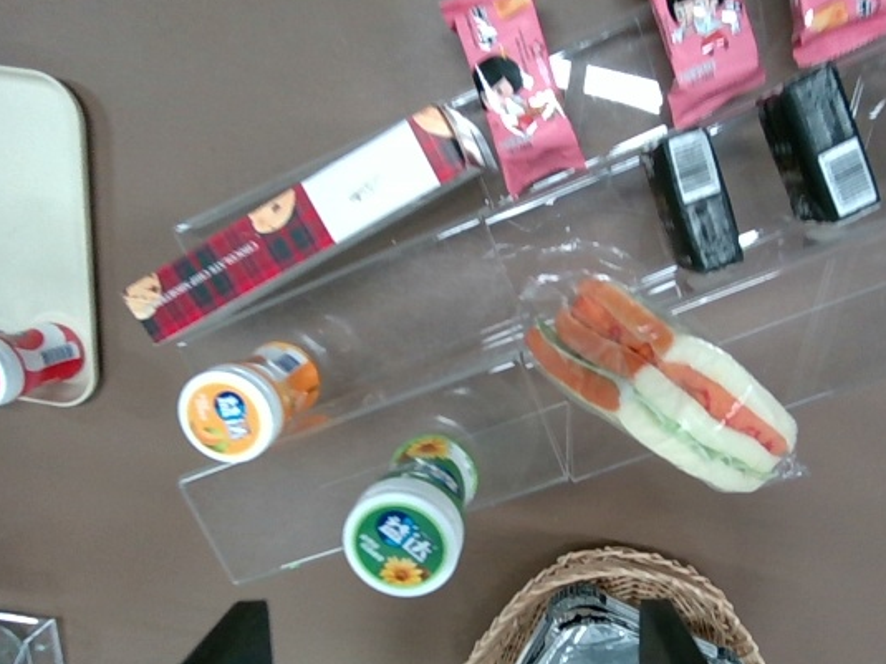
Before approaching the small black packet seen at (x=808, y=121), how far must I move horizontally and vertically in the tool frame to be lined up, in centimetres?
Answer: Move 15.8 centimetres to the right and 16.1 centimetres up.
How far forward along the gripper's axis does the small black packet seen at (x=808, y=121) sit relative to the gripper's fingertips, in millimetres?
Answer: About 175 millimetres, forward only.
